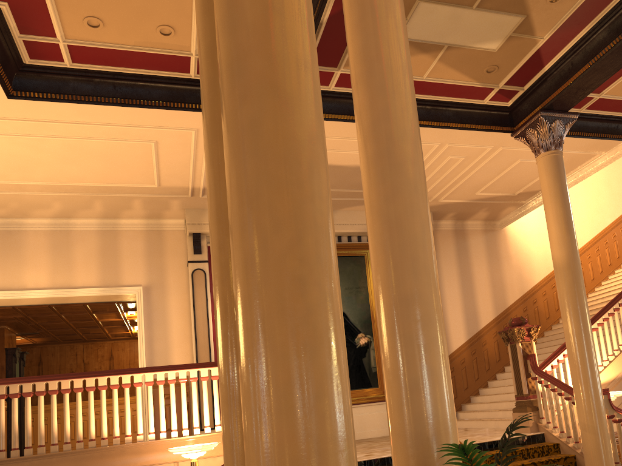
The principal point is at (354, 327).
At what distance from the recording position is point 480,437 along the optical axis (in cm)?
806

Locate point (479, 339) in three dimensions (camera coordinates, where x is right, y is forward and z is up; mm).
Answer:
(2980, 12377, -293)

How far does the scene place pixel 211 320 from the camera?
33.8 feet

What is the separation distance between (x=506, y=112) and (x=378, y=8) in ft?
17.4

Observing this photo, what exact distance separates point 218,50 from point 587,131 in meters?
7.77

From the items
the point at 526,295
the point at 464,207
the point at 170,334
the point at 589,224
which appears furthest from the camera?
the point at 589,224

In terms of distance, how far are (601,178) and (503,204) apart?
4385 millimetres

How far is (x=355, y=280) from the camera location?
11377 mm

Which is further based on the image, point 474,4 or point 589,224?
point 589,224

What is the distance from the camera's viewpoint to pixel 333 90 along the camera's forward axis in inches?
261

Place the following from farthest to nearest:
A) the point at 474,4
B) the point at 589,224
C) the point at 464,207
the point at 589,224 → the point at 464,207 → the point at 474,4

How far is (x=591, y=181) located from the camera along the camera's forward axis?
1431cm

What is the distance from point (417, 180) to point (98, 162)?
6.97 meters

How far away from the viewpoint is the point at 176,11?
201 inches

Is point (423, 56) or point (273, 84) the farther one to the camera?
point (423, 56)

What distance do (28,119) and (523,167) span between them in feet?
26.5

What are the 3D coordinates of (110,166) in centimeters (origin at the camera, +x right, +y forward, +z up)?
(-380, 819, 249)

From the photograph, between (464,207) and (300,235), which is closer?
(300,235)

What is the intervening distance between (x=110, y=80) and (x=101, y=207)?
165 inches

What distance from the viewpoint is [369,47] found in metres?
2.86

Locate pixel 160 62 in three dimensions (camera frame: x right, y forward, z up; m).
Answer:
(-2.15, 5.82, 2.91)

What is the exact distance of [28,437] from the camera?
5.94m

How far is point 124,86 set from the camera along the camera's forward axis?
599 centimetres
